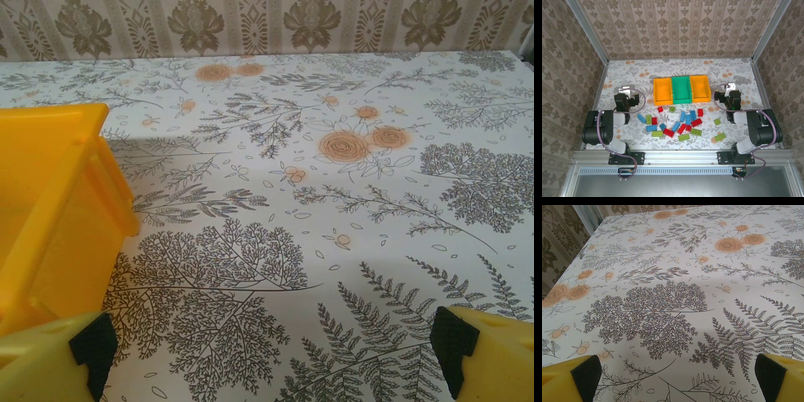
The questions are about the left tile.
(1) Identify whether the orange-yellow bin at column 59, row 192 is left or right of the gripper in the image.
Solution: left
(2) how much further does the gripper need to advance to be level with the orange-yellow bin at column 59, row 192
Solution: 0.061 m
